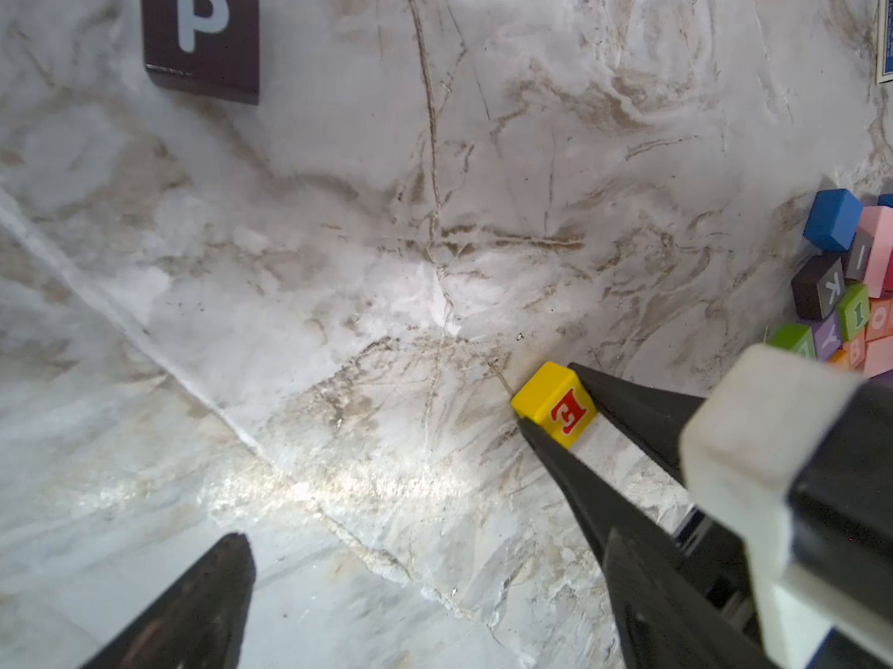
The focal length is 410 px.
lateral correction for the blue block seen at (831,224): right
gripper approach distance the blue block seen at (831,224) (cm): 19.7
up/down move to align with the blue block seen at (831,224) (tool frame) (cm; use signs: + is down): -2.3
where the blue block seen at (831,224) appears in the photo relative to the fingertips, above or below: above
